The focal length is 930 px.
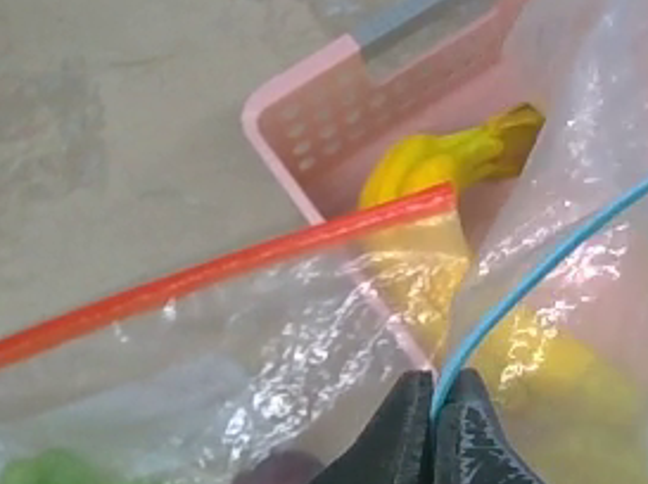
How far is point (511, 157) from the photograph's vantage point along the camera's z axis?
44.9cm

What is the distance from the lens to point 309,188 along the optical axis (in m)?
0.477

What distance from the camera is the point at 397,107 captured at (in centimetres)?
47.1

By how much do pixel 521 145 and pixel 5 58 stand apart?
286 mm

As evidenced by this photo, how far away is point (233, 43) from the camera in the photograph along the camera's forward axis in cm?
52.5

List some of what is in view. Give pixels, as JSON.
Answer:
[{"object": "red zipper", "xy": [172, 288]}]

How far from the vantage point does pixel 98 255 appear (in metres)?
0.485

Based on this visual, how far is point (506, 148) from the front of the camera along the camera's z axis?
0.440 metres

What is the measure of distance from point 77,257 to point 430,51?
0.665 feet

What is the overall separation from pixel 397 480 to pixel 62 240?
16.38 inches

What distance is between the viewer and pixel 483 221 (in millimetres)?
468

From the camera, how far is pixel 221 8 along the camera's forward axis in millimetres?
535

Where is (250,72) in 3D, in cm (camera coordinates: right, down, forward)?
(-3.8, -9.2, 51.6)

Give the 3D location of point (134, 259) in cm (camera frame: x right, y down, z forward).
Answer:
(-9.2, 0.9, 48.2)
